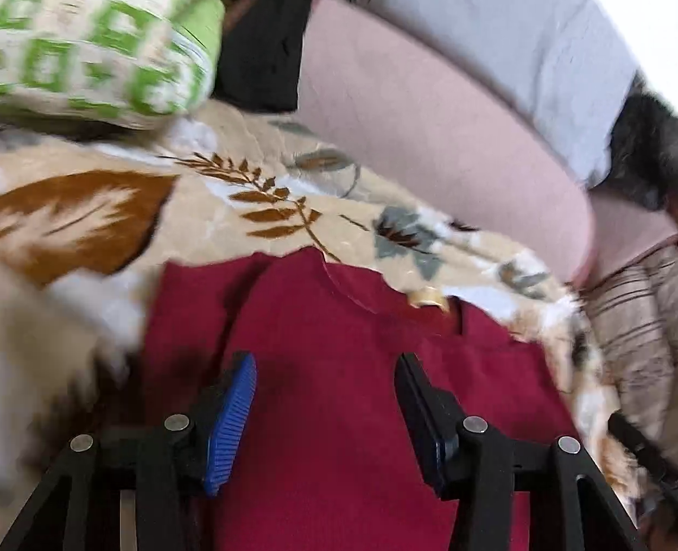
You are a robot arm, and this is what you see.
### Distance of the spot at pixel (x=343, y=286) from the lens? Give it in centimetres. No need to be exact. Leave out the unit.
26

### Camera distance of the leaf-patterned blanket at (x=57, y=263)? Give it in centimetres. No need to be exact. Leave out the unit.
14

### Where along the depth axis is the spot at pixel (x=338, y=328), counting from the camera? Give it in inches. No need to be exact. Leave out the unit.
8

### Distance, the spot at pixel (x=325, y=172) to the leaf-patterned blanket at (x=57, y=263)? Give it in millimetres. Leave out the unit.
280

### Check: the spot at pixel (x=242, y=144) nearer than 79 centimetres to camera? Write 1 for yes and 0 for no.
1

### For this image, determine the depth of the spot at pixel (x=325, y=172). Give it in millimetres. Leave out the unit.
357

